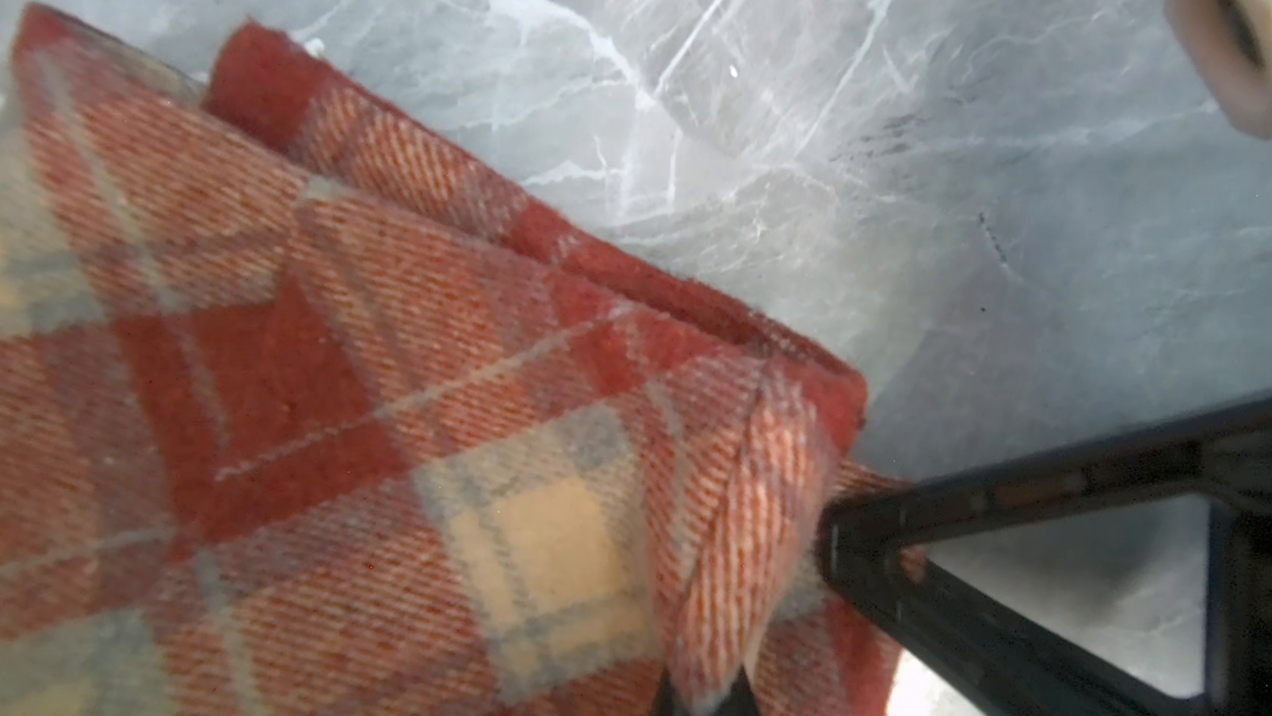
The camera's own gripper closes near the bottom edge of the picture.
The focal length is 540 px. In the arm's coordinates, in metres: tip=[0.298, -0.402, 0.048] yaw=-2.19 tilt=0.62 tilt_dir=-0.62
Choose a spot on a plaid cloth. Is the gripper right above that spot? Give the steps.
Plaid cloth: pixel (381, 473)
Where the gripper would land: (699, 636)
Error right in the image ~ -0.061 m
Error up in the image ~ 0.035 m
Image right, in the arm's axes = (cos(yaw), sin(yaw)) = (cos(-2.19), sin(-2.19)) = (-0.580, -0.814)
Image up, in the arm's axes = (-sin(yaw), cos(yaw)) = (0.814, -0.580)
Move = error right * image right + error up * image up = -0.061 * (-0.580, -0.814) + 0.035 * (0.814, -0.580) = (0.064, 0.029) m
Goal = tip + move = (0.298, -0.402) + (0.064, 0.029) = (0.362, -0.373) m
Length of the move = sqrt(0.064**2 + 0.029**2) = 0.070 m
Lined up (within 0.02 m)? 0.070 >= 0.02, so no
